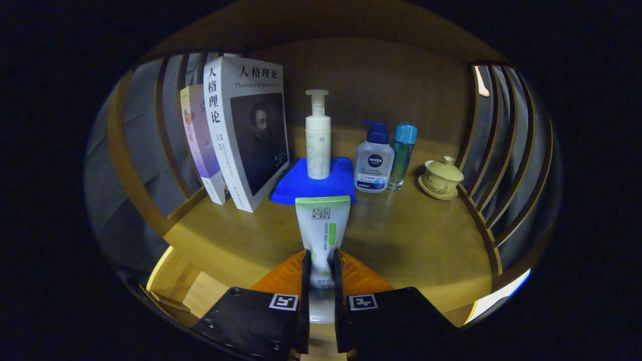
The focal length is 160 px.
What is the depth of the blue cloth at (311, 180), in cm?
27.0
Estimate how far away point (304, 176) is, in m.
0.292
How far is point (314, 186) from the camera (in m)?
0.263
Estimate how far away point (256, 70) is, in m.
0.166
